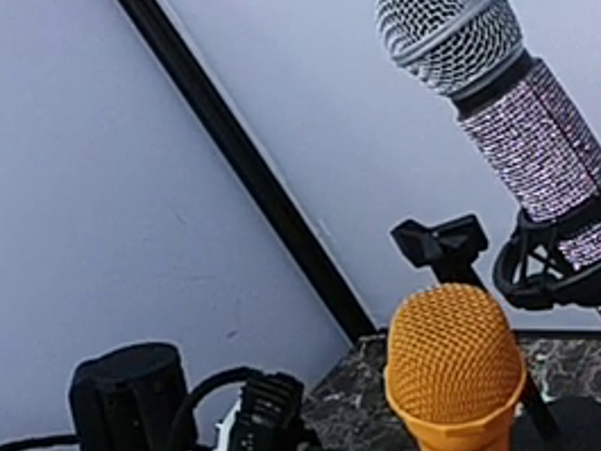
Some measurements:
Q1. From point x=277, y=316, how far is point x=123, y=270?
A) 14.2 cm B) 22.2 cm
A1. B

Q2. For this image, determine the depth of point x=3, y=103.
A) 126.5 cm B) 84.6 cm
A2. B

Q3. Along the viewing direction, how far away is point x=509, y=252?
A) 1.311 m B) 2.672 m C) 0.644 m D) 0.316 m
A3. D

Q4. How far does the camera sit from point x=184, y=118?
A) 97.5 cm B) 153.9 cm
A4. A

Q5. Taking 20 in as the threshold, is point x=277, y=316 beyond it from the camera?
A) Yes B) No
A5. A

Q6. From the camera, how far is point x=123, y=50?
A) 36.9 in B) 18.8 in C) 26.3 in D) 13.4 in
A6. A

